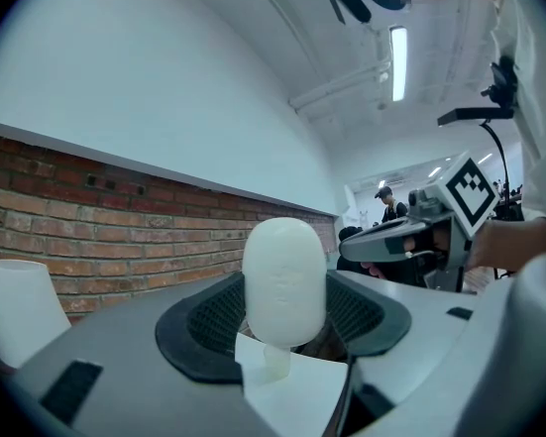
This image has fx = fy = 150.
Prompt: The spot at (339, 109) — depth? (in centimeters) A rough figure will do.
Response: roughly 207 centimeters

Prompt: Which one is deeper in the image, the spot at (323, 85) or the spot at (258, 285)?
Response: the spot at (323, 85)

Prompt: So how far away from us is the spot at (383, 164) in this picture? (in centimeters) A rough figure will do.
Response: roughly 254 centimeters

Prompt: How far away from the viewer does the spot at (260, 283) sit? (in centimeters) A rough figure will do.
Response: roughly 9 centimeters

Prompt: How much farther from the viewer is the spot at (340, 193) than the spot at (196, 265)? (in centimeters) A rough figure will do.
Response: roughly 232 centimeters

